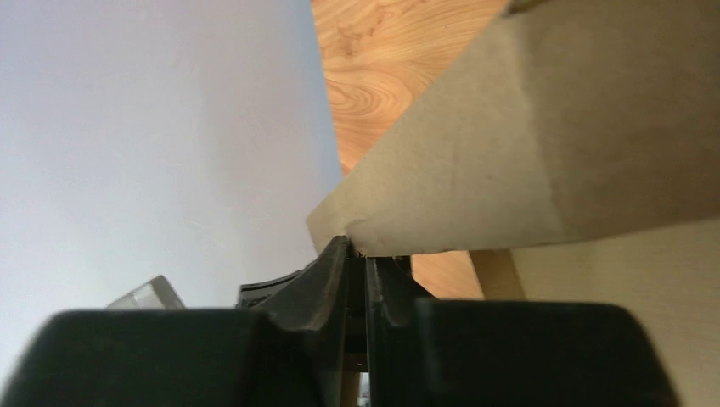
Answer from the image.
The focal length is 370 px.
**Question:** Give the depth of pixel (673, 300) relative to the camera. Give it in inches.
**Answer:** Approximately 6.4 inches.

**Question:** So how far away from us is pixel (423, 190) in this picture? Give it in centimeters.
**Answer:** About 8.1 centimeters.

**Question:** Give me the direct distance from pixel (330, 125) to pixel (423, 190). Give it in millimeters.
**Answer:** Straight line: 525 millimeters.

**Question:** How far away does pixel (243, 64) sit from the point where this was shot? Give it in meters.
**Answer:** Approximately 0.520 meters.

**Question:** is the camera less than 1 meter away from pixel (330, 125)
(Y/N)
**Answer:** Y

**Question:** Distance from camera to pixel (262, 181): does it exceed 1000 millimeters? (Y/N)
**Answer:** N

